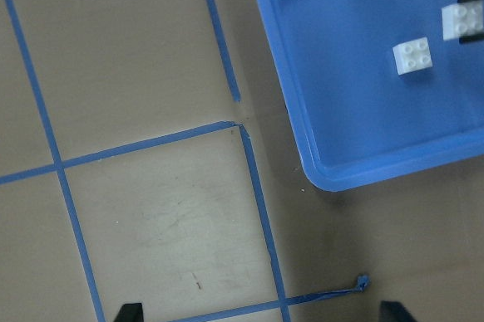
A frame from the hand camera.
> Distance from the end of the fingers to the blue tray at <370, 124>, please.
About 36.0 centimeters.
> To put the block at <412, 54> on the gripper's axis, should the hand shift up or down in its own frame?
Up.
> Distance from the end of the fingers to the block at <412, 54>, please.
About 38.7 centimeters.
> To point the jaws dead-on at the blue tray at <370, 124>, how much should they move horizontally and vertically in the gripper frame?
15.4 centimeters to the right, 7.7 centimeters up.
